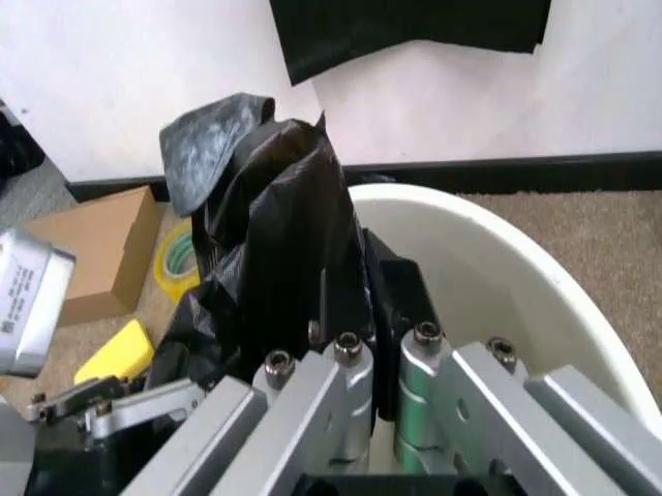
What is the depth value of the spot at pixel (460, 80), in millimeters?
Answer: 453 mm
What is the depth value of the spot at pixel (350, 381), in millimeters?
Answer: 83 mm
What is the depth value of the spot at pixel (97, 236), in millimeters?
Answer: 632 mm
